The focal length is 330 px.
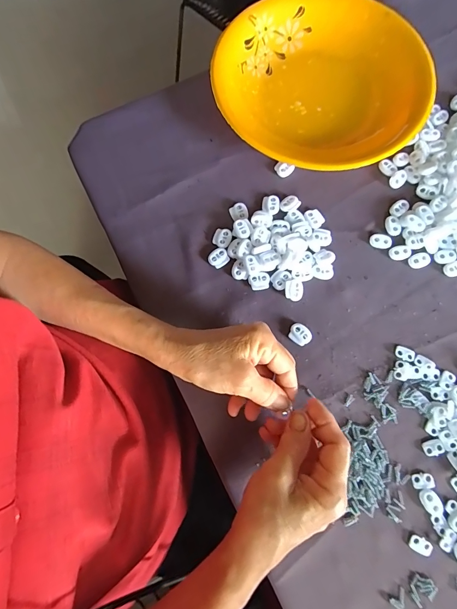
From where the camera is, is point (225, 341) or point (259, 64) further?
point (259, 64)

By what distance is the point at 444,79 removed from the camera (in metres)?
0.408

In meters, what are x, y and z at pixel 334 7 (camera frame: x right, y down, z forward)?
(0.132, -0.368, 0.403)

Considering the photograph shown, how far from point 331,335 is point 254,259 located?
11.2 centimetres

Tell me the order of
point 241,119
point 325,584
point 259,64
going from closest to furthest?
point 325,584 → point 241,119 → point 259,64

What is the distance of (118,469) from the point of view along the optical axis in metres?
0.278

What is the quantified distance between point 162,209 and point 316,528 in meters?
0.322

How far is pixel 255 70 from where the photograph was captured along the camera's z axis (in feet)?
1.329

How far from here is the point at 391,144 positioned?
35.5cm

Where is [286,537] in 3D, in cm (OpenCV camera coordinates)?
(4.0, 16.0, 23.4)

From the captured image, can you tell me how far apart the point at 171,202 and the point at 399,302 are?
10.59 inches

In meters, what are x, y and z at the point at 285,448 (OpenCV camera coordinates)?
(0.044, 0.112, 0.262)

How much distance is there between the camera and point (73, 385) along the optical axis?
0.267m

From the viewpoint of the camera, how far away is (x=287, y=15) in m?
0.404

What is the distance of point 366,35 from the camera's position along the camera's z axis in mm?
399

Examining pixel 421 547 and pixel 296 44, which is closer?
pixel 421 547

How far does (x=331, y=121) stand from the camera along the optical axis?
39.8cm

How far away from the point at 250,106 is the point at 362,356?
0.308m

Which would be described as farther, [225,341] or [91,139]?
[91,139]

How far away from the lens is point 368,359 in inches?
13.33

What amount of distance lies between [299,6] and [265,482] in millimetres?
526

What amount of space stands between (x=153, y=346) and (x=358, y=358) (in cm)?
20.6

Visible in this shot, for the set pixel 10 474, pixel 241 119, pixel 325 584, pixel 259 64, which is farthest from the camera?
pixel 259 64
